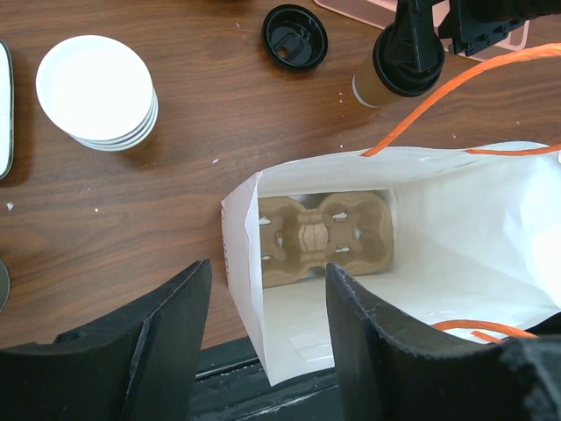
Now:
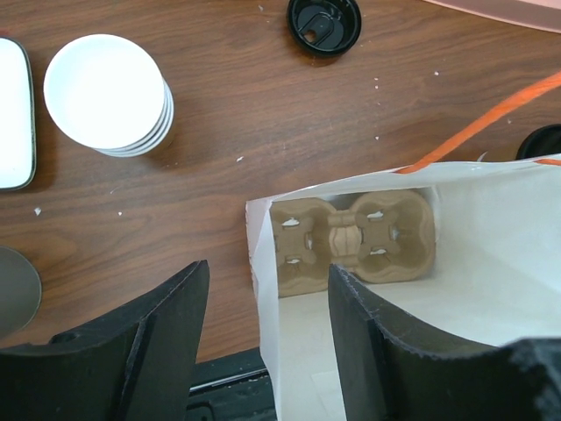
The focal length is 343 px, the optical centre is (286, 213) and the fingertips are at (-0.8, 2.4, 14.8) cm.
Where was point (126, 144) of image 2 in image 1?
[113, 137]
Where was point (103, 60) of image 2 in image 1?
[96, 58]
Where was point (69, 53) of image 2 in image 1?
[63, 50]
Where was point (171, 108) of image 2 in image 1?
[156, 107]
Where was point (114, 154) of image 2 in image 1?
[98, 147]
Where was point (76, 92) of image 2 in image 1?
[68, 87]
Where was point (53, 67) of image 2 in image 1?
[47, 62]
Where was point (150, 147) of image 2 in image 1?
[134, 143]
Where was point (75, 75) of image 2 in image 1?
[68, 71]
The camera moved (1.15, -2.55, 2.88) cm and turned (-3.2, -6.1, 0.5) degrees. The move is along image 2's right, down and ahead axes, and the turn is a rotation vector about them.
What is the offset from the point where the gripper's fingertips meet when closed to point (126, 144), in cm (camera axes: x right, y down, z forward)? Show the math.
Same point in image 1: (113, 137)
Lens distortion: small
With the camera's turn undone = (113, 137) rotated by (3.2, 6.1, -0.5) degrees = (154, 122)
Disparity in x = 154 - 126 = 28 px
Pixels from centre = 154 - 286 = -132 px
Depth = (focal length · move right - pixels from centre · move ahead) / disparity = (343 · 1.15 - (-132) · 2.88) / 28 = (394.45 - (-380.16)) / 28 = 774.61 / 28 = 27.7 cm
Right of the camera = (x - centre x) · depth / focal length = (126 - 286) · 27.7 / 343 = -12.9 cm
Down from the camera = (y - centre y) · depth / focal length = (144 - 213) · 27.7 / 343 = -5.6 cm
From the fingertips = (right, down, depth) - fingertips = (-12.9, -5.6, 27.7) - (-0.8, 2.4, 14.8) = (-12.1, -8.0, 12.9) cm
If I closed now, would that point be between the fingertips? no
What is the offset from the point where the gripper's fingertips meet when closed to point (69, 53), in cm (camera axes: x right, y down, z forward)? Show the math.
Same point in image 1: (63, 50)
Lens distortion: small
With the camera's turn undone = (63, 50) rotated by (3.2, 6.1, -0.5) degrees = (105, 39)
Disparity in x = 105 - 69 = 36 px
Pixels from centre = 105 - 286 = -181 px
Depth = (focal length · move right - pixels from centre · move ahead) / disparity = (343 · 1.15 - (-181) · 2.88) / 36 = (394.45 - (-521.28)) / 36 = 915.73 / 36 = 25.4 cm
Right of the camera ≈ -16.3 cm
Down from the camera ≈ -12.0 cm
From the fingertips = (right, down, depth) - fingertips = (-16.3, -12.0, 25.4) - (-0.8, 2.4, 14.8) = (-15.5, -14.4, 10.6) cm
If I closed now, would that point be between the fingertips? no
